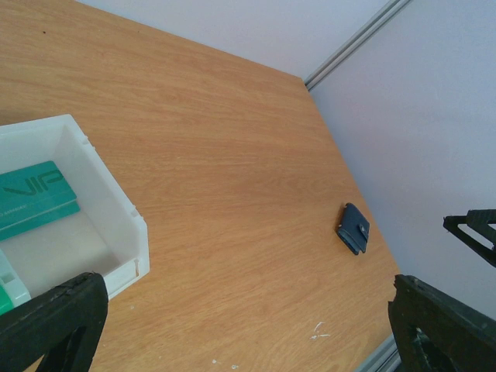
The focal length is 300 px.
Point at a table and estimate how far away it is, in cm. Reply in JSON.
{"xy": [233, 155], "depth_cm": 56.4}
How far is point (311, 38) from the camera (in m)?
0.79
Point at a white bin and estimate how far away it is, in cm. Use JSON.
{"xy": [117, 225], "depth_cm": 31.9}
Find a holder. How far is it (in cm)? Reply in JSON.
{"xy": [354, 228], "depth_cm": 66.7}
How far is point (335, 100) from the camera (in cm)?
90.4
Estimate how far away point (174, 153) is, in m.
0.48
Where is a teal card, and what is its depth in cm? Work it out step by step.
Pixel: (35, 198)
Edge pixels: (20, 168), (40, 225)
Apparent size = √((40 − 20)² + (225 − 168)²) = 60 px
True size ≈ 6.6 cm
Distance = focal length × true size / apparent size = 300 × 6.6 / 60 = 33.0 cm
